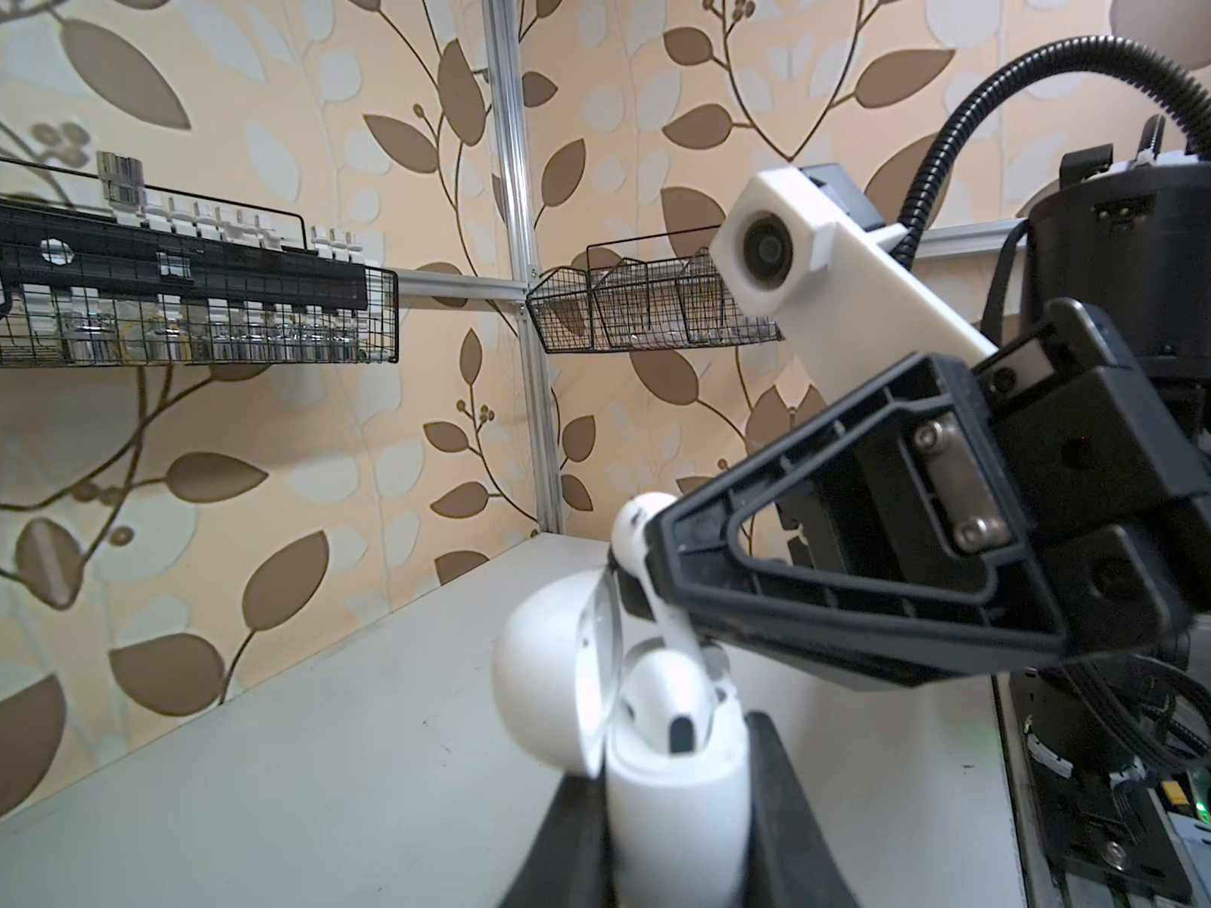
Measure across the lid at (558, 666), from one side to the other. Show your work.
Real size ≈ 2.0 cm
Opposite edges: (494, 657), (619, 676)
Apparent size = √((619 - 494)² + (676 - 657)²) = 126 px
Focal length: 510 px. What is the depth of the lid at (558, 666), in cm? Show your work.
Distance from the camera = focal length × real size / apparent size = 510 × 2.0 / 126 = 8.1 cm
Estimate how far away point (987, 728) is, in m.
0.421
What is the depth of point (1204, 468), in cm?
11.2
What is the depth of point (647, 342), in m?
0.707
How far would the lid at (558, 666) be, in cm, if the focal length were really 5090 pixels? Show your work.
Distance from the camera = focal length × real size / apparent size = 5090 × 2.0 / 126 = 80.8 cm
